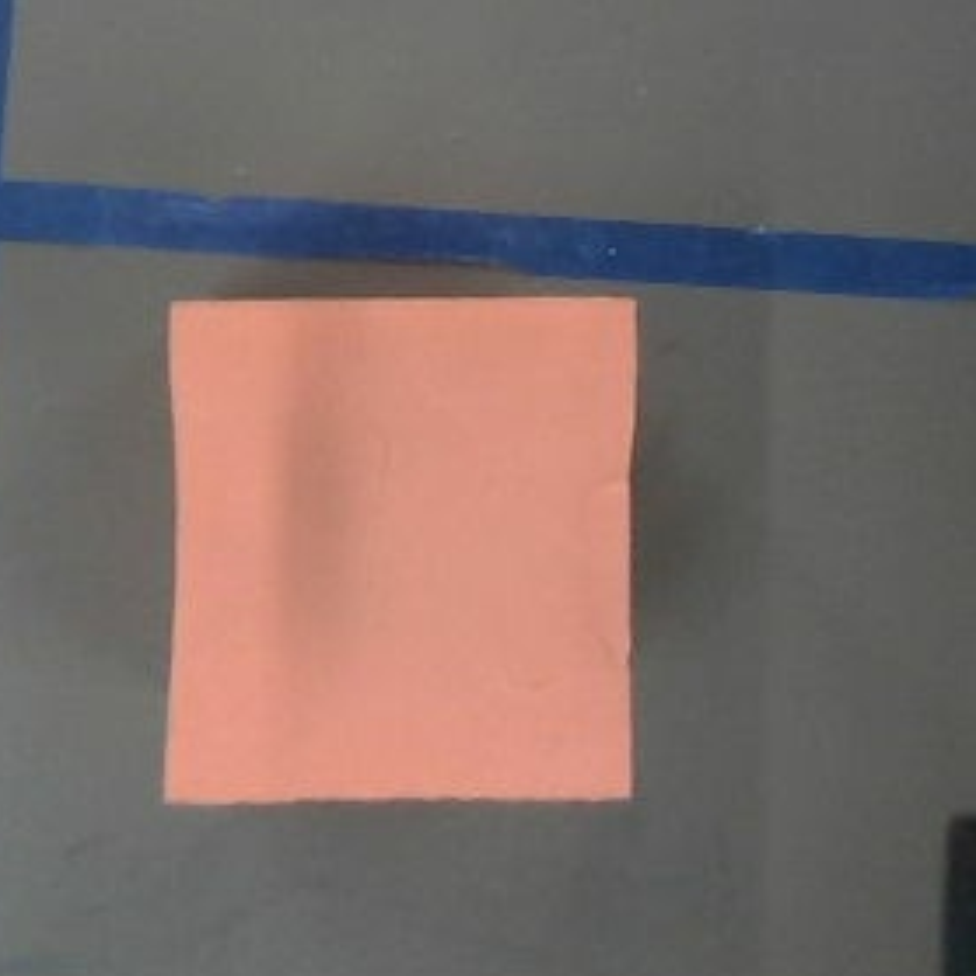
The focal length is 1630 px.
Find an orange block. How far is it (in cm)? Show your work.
Location: (400, 606)
Endpoints: (400, 302), (400, 795)
Span in pixels = 795 - 302 = 493 px
Actual span: about 6.1 cm
Depth = focal length * actual span / span in pixels = 1630 * 6.1 / 493 = 20.2 cm
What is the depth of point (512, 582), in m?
0.201
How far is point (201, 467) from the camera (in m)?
0.201
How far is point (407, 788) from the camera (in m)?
0.200
